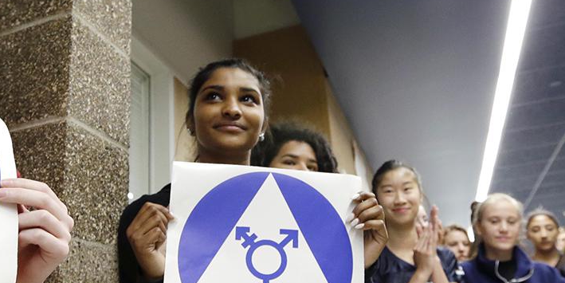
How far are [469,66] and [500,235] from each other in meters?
2.91

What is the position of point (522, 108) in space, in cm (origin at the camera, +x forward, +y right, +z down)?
(659, 267, -37)

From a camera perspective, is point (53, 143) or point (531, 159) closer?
point (53, 143)

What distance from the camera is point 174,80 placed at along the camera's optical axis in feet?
12.2

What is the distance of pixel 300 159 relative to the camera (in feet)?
5.87

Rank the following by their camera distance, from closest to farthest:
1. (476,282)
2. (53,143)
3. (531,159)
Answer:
(53,143), (476,282), (531,159)

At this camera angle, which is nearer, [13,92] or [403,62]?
[13,92]

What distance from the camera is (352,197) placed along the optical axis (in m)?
1.20

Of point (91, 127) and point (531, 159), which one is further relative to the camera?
point (531, 159)

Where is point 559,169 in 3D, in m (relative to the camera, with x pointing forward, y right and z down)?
(9.46, 4.38, 0.43)

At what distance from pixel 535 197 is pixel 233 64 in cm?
1119

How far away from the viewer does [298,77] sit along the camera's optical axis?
203 inches

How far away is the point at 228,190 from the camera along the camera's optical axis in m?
1.12

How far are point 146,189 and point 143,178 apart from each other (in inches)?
3.1

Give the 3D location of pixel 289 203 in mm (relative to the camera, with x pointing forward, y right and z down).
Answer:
(1149, 12, 123)

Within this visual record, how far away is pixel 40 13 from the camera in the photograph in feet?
4.46

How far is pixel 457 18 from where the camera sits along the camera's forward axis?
4.37 meters

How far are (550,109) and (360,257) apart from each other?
6.30 metres

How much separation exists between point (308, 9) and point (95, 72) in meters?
2.90

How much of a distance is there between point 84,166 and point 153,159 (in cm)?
234

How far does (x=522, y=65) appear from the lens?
5.48 metres

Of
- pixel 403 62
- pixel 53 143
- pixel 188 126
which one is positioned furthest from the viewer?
pixel 403 62

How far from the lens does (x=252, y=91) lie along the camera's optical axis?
1.51 meters
